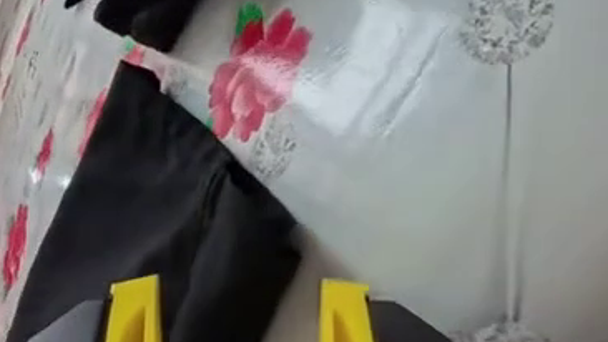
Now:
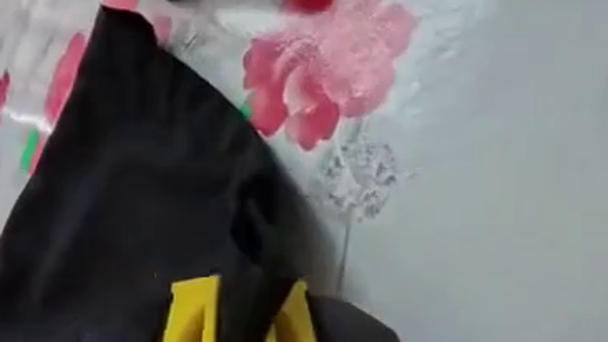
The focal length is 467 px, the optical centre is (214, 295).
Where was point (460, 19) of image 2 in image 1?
[339, 24]
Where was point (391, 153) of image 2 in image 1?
[293, 128]
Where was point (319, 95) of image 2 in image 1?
[253, 101]
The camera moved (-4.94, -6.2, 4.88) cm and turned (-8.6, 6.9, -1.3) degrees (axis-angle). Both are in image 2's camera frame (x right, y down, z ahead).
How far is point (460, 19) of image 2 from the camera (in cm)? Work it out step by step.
In image 1: (339, 24)
Lens distortion: too large to triangulate
Depth ≈ 14.2 cm
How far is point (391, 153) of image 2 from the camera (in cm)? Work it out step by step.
In image 1: (293, 128)
Lens distortion: too large to triangulate
Depth ≈ 16.5 cm
